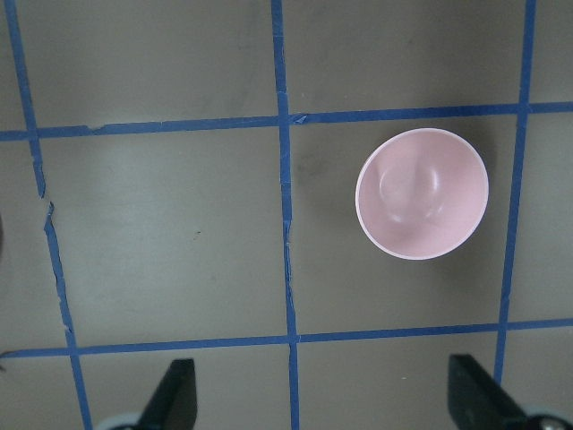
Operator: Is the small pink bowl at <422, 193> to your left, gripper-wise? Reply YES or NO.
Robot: NO.
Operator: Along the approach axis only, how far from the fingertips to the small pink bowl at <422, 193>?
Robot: 26.9 cm.
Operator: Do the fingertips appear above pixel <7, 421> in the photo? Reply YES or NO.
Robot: YES.
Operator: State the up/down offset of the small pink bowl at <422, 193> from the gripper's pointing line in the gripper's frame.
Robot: Up by 5.3 cm.
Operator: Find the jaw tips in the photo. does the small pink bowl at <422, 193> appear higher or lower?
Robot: Higher.
